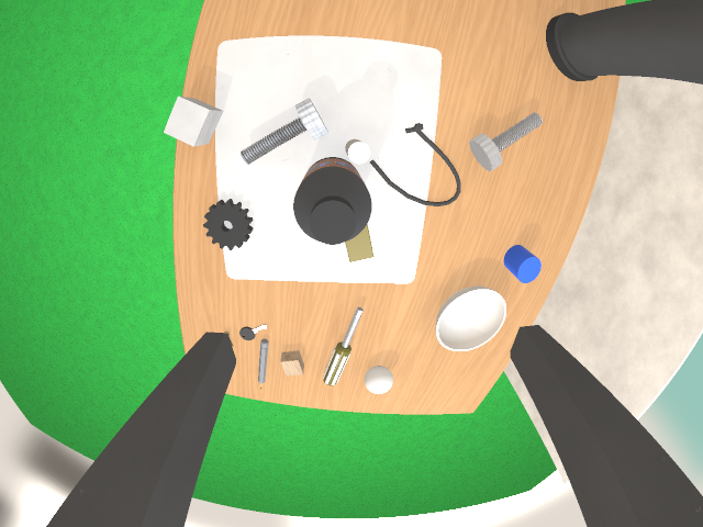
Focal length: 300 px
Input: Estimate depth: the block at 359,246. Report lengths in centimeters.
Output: 31.1 centimeters.
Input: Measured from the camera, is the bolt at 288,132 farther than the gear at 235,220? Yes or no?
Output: No.
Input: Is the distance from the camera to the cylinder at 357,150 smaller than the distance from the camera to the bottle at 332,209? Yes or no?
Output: No.
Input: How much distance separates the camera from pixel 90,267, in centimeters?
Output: 125.1 centimeters.
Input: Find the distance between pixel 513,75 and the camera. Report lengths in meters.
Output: 0.249 meters.
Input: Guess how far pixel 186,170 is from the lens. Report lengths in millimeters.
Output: 277 millimeters.
